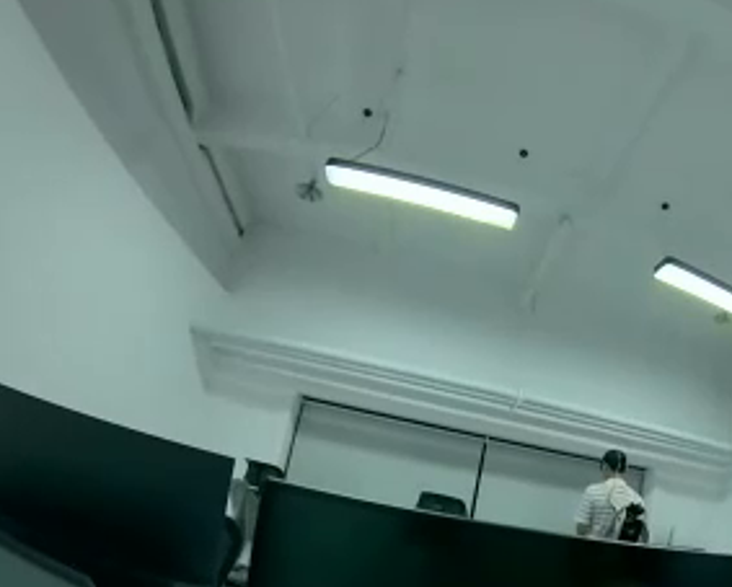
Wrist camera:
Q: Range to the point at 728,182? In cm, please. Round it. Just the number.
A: 190
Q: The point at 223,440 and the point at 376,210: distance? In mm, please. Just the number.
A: 2364
